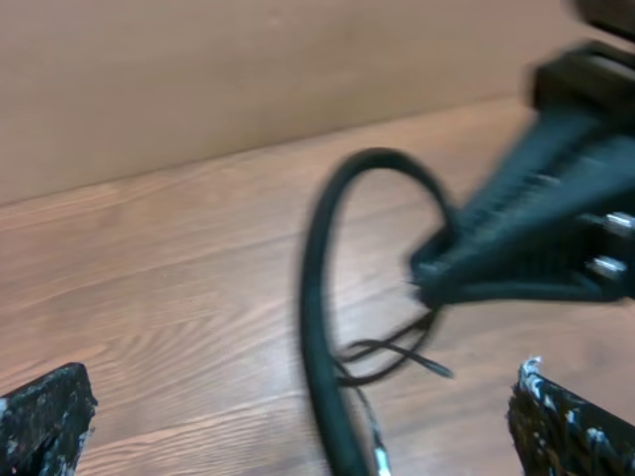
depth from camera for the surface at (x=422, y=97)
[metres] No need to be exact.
Roughly 0.70 metres.
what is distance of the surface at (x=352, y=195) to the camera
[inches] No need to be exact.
Around 26 inches.
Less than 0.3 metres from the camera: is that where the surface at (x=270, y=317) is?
No.
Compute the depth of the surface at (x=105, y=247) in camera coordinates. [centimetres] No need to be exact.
Looks like 62 centimetres.
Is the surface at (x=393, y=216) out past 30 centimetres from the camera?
Yes.
